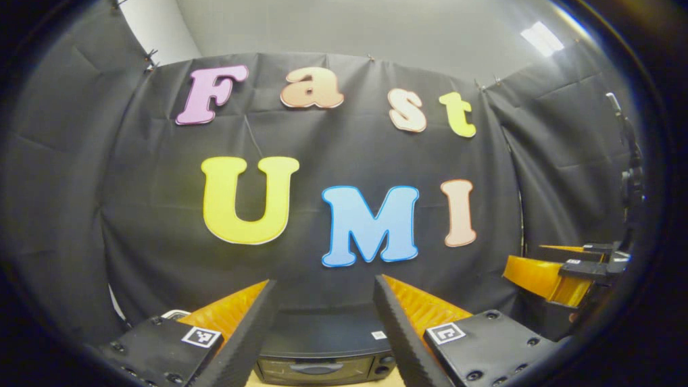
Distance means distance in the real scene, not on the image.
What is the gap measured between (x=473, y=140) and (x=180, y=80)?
1.50m

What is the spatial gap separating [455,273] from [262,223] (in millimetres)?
814

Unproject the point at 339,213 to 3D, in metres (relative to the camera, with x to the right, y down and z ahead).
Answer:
(-0.014, 0.079, 0.735)

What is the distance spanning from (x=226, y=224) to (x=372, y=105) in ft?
2.57

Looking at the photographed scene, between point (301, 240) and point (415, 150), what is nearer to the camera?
point (301, 240)

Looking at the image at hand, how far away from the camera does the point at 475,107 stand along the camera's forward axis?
3.277 feet

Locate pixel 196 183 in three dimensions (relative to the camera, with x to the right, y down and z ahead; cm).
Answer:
(-52.9, -3.6, 64.8)

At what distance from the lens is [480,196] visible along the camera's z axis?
0.88m

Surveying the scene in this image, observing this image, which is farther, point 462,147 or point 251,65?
point 462,147

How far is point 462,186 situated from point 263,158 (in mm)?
830

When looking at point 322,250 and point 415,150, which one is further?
point 415,150

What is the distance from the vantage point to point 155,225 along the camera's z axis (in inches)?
22.53

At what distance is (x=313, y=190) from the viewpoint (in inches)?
29.03

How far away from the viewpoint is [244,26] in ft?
4.31

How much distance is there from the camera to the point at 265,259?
2.171ft

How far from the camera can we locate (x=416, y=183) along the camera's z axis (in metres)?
0.82

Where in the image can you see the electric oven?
(320, 360)

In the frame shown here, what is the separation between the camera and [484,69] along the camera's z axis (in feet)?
5.38
